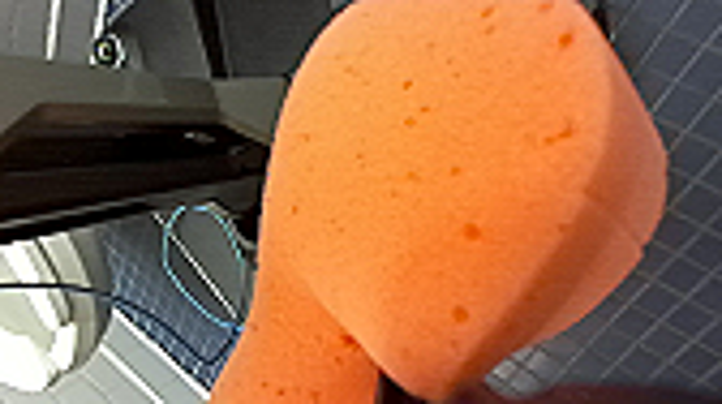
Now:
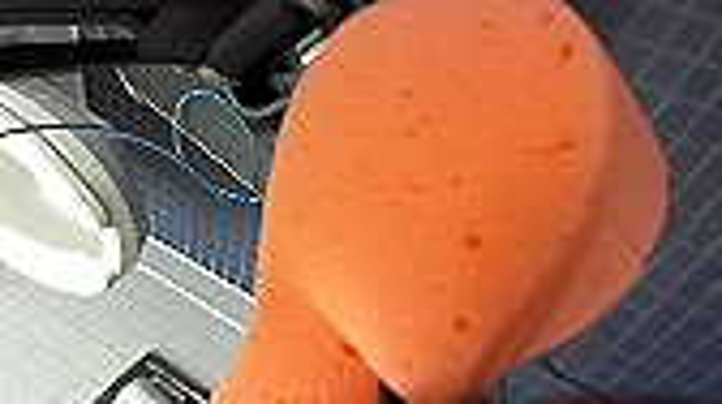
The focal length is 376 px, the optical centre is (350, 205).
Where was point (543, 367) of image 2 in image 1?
out of view
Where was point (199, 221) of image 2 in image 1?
[167, 301]
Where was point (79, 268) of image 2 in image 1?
[22, 359]
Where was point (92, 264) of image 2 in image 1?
[36, 356]
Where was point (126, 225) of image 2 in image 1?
[88, 323]
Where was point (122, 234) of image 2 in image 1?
[81, 332]
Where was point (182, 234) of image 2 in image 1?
[145, 310]
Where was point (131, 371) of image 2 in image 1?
out of view
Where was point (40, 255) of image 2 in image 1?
out of view
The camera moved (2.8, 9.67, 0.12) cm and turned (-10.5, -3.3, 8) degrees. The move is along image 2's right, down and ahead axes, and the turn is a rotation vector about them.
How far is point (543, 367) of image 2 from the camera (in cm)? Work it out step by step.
Same point in image 1: out of view, so can't triangulate
Depth by eye: about 81.3 cm
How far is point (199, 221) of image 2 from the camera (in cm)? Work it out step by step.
Same point in image 1: (167, 301)
Lens distortion: small
Corrected for the turn = (167, 301) rotated by (10.5, 3.3, -8) degrees = (208, 250)
Parallax in y = 250 - 221 = 29 px
Pixels from centre = 250 - 205 = 45 px
Depth = (focal length * move down - pixels from centre * move ahead) / parallax = (376 * 9.67 - 45 * 0.12) / 29 = (3635.92 - 5.4) / 29 = 3630.52 / 29 = 125.2 cm
